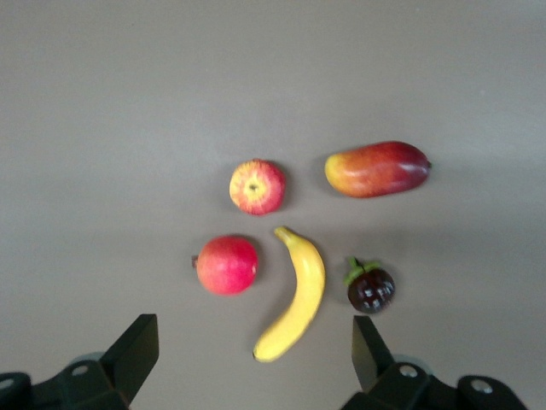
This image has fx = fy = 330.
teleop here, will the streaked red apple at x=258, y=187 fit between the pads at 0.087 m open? yes
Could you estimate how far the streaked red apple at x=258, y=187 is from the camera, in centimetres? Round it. 39 cm
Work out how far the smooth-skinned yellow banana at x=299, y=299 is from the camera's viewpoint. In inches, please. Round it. 17 in
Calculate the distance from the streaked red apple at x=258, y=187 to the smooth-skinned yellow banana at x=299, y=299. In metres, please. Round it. 0.16 m
